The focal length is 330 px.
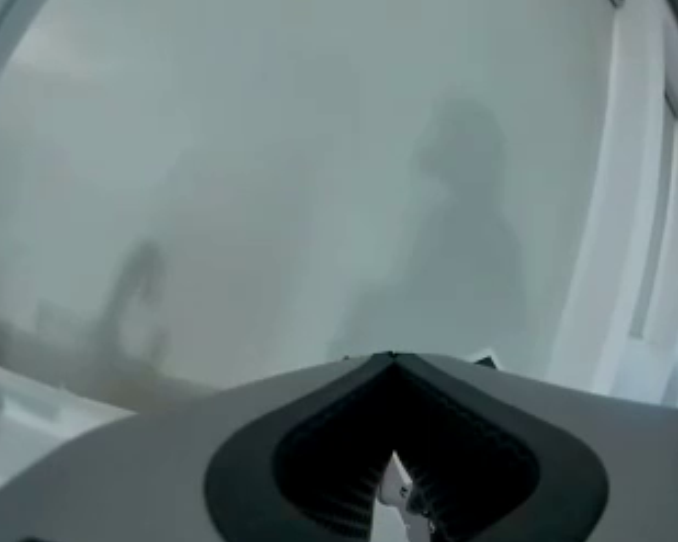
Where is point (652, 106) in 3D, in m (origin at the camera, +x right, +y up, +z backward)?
(1.237, 0.599, -0.842)

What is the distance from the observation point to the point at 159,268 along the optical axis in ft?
1.611

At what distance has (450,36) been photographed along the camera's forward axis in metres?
0.607

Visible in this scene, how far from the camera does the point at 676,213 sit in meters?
1.377

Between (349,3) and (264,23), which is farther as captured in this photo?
(349,3)

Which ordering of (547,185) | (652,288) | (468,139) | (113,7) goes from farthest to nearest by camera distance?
(652,288)
(547,185)
(468,139)
(113,7)

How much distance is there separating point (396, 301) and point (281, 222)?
0.285m

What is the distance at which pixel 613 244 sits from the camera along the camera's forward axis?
91.5 cm

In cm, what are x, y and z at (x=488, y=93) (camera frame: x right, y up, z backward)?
(36.5, 43.3, -68.0)

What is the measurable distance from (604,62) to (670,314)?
4.875ft

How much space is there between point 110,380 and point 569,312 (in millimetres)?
1257

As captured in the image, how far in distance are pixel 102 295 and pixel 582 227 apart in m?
1.315

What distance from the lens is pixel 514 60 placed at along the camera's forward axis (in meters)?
0.697

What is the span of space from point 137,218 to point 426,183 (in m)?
0.534

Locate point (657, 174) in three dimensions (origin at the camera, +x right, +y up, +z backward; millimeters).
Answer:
(1259, 326, -915)

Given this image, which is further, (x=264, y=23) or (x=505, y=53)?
(x=505, y=53)

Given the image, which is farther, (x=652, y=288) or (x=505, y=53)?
(x=652, y=288)

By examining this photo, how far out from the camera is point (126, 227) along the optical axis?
460 mm

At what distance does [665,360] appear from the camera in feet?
4.480

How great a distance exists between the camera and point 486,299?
31.24 inches

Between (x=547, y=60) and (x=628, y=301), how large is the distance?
2.928 ft

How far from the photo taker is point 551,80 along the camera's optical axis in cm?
77.6

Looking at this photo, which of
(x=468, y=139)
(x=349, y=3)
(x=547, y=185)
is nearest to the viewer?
(x=349, y=3)
